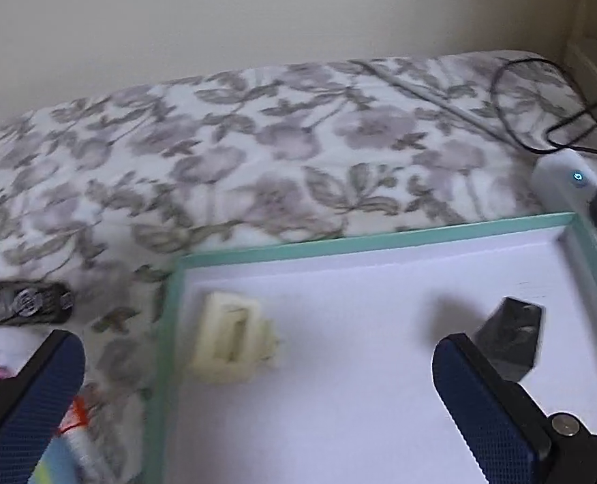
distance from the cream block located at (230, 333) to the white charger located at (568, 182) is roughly 0.276 metres
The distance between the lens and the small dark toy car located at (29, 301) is 0.245 metres.
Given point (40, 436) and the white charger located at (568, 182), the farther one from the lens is the white charger located at (568, 182).
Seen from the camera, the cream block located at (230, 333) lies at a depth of 0.244 metres.
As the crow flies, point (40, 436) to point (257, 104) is 0.393 metres.
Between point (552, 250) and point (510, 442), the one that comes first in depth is point (510, 442).
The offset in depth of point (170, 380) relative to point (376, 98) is -0.154 metres.
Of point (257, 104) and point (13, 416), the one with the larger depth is point (257, 104).
